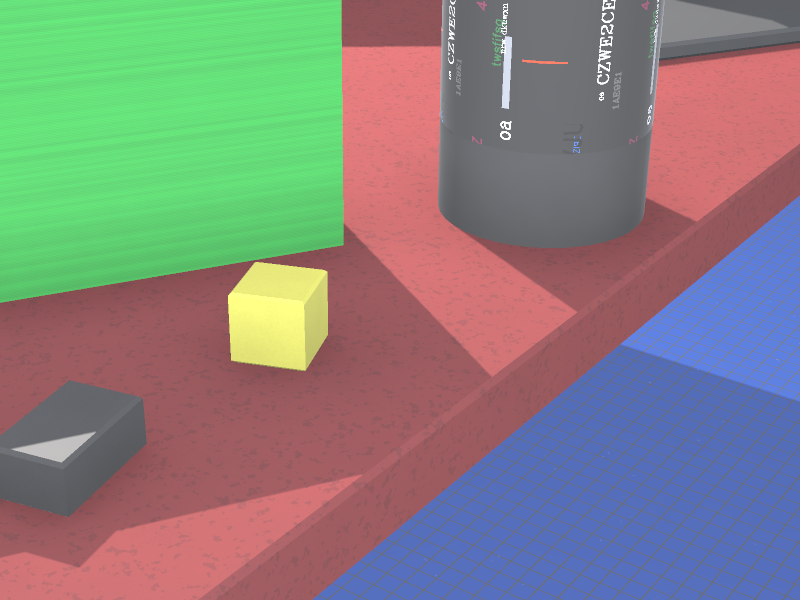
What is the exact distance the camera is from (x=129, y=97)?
19.93 inches

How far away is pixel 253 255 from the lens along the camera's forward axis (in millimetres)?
554

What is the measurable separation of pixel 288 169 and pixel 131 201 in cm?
6.2

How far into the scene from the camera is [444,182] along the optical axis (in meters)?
0.587

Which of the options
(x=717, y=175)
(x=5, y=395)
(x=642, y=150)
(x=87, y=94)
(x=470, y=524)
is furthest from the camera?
(x=470, y=524)

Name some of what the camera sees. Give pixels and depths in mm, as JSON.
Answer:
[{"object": "block", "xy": [70, 447], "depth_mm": 400}]

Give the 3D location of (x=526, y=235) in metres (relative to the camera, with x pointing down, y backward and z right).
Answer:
(-0.026, -0.566, 0.051)

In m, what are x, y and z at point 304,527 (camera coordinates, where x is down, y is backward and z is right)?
(0.064, -0.401, -0.027)

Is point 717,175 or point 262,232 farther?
point 717,175

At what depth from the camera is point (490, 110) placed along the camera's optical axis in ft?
1.803

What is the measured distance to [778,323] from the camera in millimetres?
1868

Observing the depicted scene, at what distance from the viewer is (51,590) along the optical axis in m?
0.372

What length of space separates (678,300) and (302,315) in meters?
1.516

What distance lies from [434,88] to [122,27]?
0.905 ft

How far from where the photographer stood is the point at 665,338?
1828mm

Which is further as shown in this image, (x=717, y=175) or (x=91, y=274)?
(x=717, y=175)

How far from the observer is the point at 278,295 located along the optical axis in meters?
0.468
